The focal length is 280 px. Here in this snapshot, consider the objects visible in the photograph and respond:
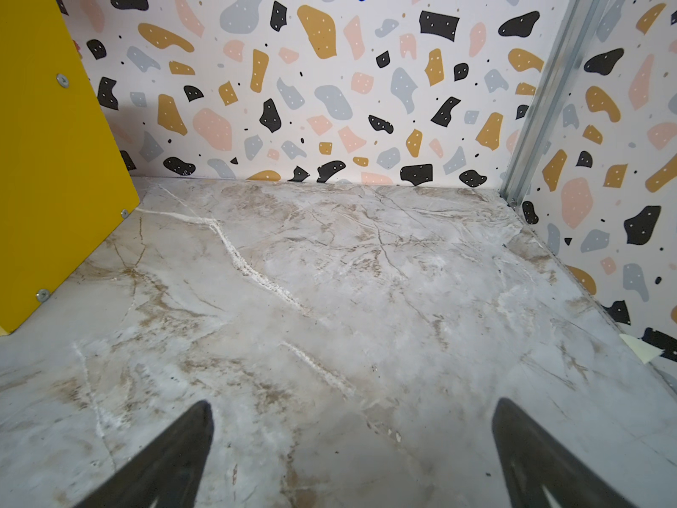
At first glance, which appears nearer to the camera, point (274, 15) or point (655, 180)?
point (655, 180)

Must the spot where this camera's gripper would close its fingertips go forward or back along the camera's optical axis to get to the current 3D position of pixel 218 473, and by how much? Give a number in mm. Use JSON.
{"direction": "forward", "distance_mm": 74}

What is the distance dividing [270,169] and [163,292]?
0.914 feet

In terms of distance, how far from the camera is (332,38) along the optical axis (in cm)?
38.5

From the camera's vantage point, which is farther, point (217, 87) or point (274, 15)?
point (217, 87)

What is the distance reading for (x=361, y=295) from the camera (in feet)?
0.902

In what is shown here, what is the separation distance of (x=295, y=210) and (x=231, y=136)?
0.179m

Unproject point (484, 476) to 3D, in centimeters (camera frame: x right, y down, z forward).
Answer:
(8.7, 12.3, 16.6)

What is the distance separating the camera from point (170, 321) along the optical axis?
0.250 meters

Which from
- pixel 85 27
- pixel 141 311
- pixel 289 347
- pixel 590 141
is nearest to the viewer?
pixel 289 347

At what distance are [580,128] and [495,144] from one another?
113 millimetres

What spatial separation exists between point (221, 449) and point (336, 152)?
40.4 cm

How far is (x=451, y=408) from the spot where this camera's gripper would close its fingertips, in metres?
0.135

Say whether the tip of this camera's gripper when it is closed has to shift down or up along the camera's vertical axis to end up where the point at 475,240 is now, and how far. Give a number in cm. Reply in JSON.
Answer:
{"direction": "up", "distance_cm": 6.5}

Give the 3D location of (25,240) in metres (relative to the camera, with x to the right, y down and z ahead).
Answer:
(-0.255, -0.011, 0.248)

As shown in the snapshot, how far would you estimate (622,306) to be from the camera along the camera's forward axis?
306mm

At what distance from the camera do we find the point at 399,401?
199 mm

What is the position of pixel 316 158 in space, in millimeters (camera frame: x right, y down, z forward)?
(-36, -149, 478)

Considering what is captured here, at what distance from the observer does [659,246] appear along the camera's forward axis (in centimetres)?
27.2

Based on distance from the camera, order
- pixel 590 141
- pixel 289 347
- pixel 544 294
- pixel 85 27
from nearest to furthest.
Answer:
pixel 289 347 < pixel 544 294 < pixel 590 141 < pixel 85 27

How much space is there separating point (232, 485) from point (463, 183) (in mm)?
496

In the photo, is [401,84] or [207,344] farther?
[401,84]

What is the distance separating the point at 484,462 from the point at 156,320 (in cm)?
26.4

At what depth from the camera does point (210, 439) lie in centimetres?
9.7

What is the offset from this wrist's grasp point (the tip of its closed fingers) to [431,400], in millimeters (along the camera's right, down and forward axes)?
(62, 47, 105)

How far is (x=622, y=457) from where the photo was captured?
172 millimetres

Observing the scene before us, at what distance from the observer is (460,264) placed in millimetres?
310
